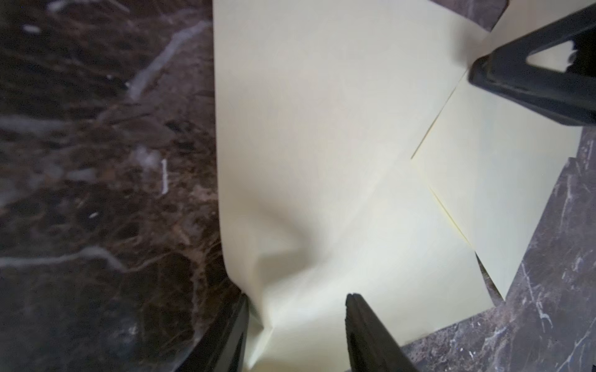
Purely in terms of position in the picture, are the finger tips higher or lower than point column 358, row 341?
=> higher
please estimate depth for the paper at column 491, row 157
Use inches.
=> 6.4
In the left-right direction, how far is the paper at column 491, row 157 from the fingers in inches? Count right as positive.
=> +6.0
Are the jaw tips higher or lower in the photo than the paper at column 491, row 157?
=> lower
